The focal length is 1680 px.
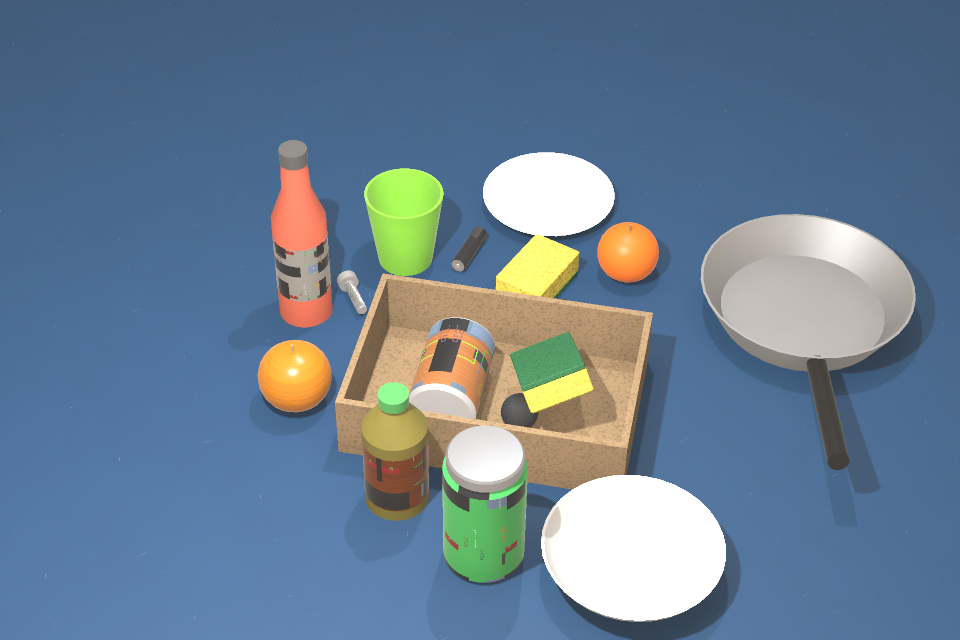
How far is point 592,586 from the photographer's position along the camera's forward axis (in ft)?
5.369

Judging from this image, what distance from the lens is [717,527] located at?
164.8 centimetres

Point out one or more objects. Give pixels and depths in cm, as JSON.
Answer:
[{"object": "sponge", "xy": [540, 269], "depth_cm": 192.0}, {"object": "bottle", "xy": [395, 455], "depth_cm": 163.1}]

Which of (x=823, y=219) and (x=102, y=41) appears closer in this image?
(x=823, y=219)

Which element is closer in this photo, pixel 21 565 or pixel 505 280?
pixel 21 565

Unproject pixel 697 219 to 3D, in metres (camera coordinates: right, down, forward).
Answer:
(0.264, -0.122, 2.042)

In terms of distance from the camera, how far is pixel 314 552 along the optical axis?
1669mm

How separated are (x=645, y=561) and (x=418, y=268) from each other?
0.484 metres

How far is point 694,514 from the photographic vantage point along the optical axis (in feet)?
5.489

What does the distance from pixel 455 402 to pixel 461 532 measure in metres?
0.186

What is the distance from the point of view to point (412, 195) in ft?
6.457

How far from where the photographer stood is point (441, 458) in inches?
68.49

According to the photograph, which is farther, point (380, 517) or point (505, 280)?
point (505, 280)

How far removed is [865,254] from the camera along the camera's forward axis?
6.425 feet

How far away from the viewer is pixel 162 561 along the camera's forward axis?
5.443 feet

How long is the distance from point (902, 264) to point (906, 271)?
0.48 inches

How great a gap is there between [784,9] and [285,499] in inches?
43.33

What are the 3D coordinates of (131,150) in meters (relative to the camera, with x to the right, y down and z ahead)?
(-0.441, -0.214, 2.129)
